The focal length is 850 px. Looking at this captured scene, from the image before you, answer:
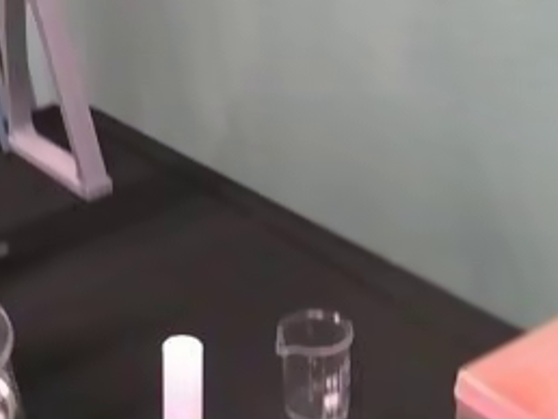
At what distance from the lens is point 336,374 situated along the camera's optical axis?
45.3 centimetres

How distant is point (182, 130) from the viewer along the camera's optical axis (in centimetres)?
132.8

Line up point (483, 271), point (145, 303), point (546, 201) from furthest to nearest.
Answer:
point (483, 271) > point (546, 201) > point (145, 303)

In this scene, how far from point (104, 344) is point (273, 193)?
0.681 metres

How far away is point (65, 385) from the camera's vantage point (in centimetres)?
50.0

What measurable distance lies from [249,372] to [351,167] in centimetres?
57.2

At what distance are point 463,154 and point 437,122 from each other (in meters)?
0.043

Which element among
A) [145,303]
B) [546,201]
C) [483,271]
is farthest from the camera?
[483,271]

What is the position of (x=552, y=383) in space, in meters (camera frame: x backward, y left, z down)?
(-0.414, -0.122, 0.079)

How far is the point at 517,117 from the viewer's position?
0.842 meters

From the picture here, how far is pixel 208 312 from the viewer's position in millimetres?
566

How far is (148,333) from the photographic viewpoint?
21.45 inches

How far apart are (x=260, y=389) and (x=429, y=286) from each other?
150mm

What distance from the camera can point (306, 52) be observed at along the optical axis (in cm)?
104.2

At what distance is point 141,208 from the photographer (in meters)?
0.699

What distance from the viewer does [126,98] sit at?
1447 mm

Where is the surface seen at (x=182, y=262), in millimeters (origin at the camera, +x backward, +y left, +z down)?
(-620, 71, 39)

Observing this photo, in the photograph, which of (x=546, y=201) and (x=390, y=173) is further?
(x=390, y=173)

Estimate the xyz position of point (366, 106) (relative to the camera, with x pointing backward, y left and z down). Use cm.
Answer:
(-99.2, -9.5, -11.6)

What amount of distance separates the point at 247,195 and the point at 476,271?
1.132 feet

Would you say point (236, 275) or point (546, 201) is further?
point (546, 201)

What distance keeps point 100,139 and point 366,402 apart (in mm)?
452
